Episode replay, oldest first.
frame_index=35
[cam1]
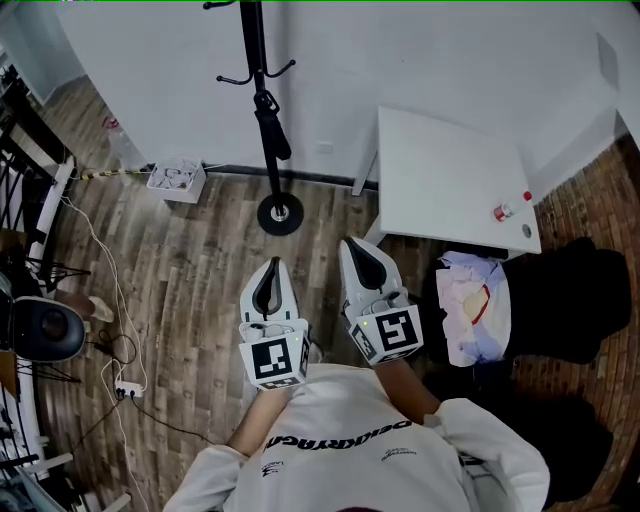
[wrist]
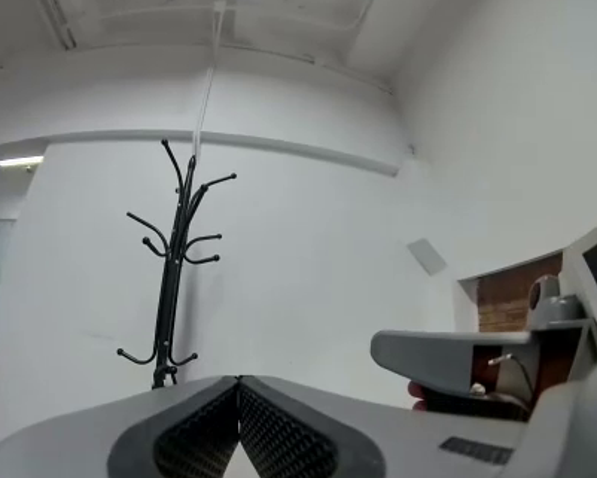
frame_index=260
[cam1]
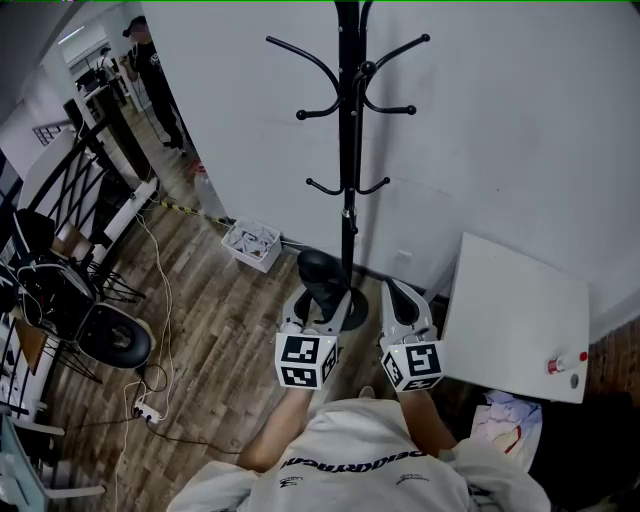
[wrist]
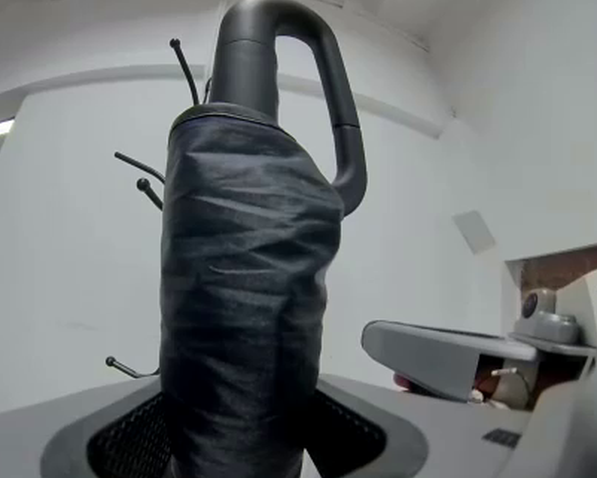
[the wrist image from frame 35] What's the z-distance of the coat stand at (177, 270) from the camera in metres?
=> Roughly 0.616 m.
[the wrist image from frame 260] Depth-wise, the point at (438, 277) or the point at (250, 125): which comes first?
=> The point at (250, 125).
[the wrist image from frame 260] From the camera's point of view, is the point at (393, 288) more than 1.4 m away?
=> No.
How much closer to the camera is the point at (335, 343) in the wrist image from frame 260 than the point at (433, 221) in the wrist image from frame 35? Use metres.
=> 0.639 m.
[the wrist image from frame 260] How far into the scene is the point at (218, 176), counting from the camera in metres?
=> Roughly 0.069 m.
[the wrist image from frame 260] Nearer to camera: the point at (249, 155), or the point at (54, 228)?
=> The point at (249, 155).
